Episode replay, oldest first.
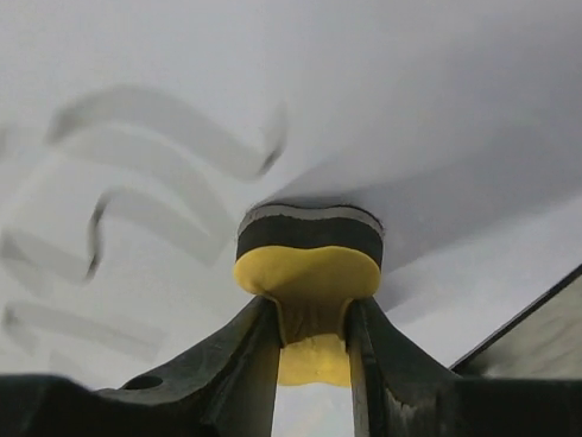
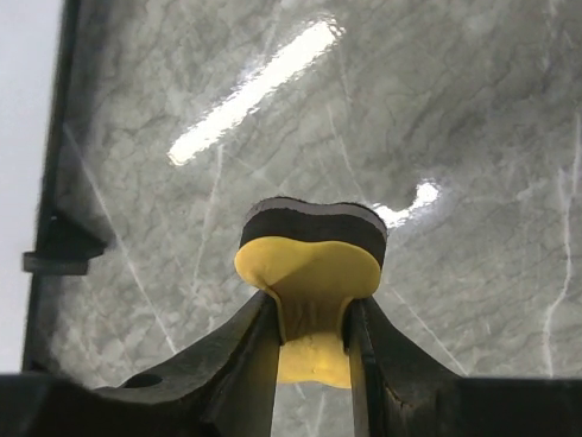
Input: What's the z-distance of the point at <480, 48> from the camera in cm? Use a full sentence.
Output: The point at <480, 48> lies at roughly 17.1 centimeters from the camera.
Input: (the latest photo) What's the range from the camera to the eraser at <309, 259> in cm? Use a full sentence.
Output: Along the camera's viewing axis, the eraser at <309, 259> is 11.4 centimeters out.
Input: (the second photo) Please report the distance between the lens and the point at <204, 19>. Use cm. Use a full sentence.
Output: Looking through the camera, the point at <204, 19> is about 20.2 centimeters away.
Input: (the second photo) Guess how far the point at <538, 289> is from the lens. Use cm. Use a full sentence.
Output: From where the picture was taken, the point at <538, 289> is about 20.1 centimeters away.
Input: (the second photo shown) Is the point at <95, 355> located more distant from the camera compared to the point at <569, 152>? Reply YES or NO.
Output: YES
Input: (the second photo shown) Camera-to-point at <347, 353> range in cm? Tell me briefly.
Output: The camera depth at the point at <347, 353> is 13.3 centimeters.
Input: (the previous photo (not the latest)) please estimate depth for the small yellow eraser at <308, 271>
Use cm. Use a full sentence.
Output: The range from the camera to the small yellow eraser at <308, 271> is 11.6 centimeters.
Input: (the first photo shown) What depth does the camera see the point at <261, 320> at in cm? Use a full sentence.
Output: The camera is separated from the point at <261, 320> by 11.3 centimeters.
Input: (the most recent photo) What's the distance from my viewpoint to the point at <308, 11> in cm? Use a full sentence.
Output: From the look of it, the point at <308, 11> is 18.7 centimeters from the camera.
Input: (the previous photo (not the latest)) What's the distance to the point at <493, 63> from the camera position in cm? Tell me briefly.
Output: The point at <493, 63> is at a depth of 13.6 centimeters.
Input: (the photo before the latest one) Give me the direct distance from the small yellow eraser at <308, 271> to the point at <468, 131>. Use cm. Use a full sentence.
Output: The small yellow eraser at <308, 271> and the point at <468, 131> sit about 7.4 centimeters from each other.
